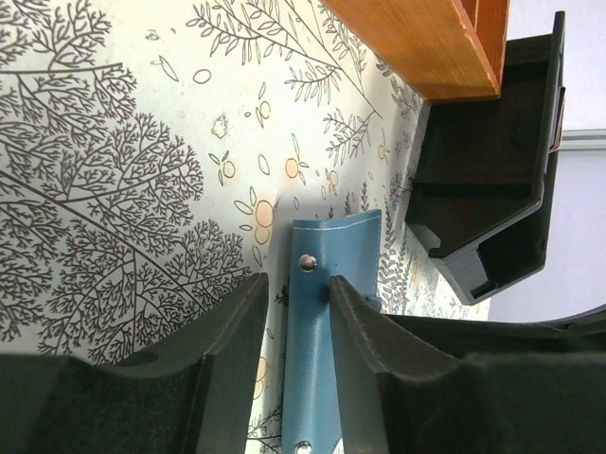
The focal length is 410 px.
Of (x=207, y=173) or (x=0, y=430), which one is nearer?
(x=0, y=430)

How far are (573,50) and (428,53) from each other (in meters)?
0.427

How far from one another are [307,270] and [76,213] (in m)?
0.083

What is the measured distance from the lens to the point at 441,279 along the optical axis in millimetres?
364

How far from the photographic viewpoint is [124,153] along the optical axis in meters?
0.103

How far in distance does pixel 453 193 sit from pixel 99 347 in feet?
0.724

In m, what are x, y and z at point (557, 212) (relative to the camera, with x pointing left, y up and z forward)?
(-0.410, 0.024, 0.654)

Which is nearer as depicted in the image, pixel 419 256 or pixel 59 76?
pixel 59 76

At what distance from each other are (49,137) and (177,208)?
38 millimetres

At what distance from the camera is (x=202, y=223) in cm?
12.6

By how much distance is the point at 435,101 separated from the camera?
28.6cm

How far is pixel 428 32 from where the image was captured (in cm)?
18.8

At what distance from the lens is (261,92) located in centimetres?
14.3

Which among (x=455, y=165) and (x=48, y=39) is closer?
(x=48, y=39)

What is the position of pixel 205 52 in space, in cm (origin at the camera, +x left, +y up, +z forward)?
(2.9, 5.2, 12.1)

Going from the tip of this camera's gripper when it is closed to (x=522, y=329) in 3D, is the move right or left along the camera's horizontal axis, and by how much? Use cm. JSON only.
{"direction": "right", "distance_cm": 8.7}

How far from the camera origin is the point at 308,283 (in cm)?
15.4

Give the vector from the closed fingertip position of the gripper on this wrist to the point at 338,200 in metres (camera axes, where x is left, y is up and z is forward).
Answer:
(-0.020, 0.033, 0.047)

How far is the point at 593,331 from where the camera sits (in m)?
0.141

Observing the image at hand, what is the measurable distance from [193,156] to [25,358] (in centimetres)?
9.4

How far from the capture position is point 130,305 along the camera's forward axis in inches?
4.24

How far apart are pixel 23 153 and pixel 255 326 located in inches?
2.76

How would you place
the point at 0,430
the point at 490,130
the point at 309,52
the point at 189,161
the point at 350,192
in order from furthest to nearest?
the point at 490,130, the point at 350,192, the point at 309,52, the point at 189,161, the point at 0,430

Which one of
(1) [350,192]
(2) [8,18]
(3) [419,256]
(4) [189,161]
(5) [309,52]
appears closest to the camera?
(2) [8,18]

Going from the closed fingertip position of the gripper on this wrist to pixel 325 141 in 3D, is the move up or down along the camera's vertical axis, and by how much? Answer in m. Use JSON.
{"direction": "up", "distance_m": 0.058}

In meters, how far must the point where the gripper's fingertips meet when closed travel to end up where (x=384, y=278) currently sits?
0.118

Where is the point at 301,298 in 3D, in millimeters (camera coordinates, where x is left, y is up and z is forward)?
(1, -27, 154)
